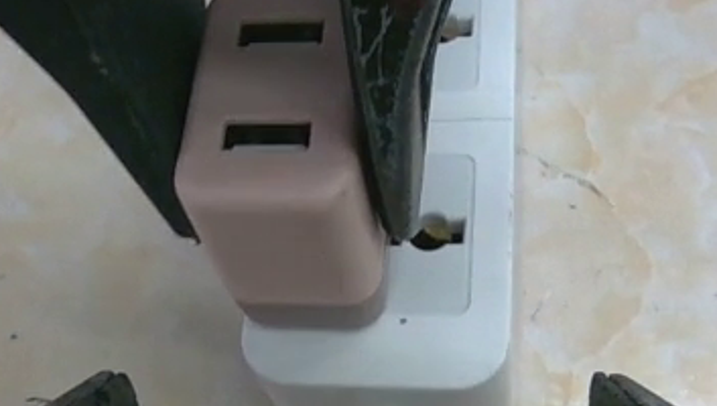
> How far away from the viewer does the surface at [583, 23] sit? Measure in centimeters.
22.7 centimetres, roughly.
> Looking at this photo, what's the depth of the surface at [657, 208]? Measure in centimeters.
Depth: 19.7 centimetres.
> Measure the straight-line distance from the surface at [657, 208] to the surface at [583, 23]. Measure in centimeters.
About 5.6 centimetres apart.
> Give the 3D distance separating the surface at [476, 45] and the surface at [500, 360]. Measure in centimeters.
Best guess: 7.0 centimetres.
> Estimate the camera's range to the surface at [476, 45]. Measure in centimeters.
About 18.6 centimetres.
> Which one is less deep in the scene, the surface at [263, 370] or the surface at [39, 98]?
Pretty sure it's the surface at [263, 370].
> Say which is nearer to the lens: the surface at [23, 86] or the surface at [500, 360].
The surface at [500, 360] sits closer.
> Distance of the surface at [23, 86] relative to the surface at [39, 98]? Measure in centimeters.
Best guess: 0.7 centimetres.
